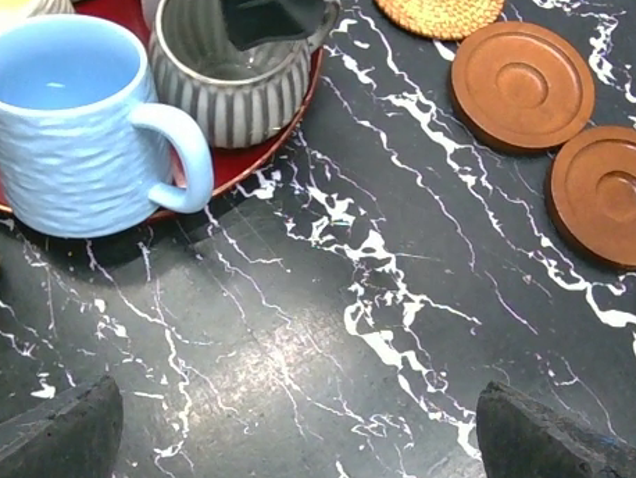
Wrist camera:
Operator: Going by the picture, should the orange woven coaster at 438,7 be shifted right or left to make it more off-centre?
Robot: right
Operator: Which border of the image, left or right, is farther from the orange woven coaster at 438,7?
Robot: left
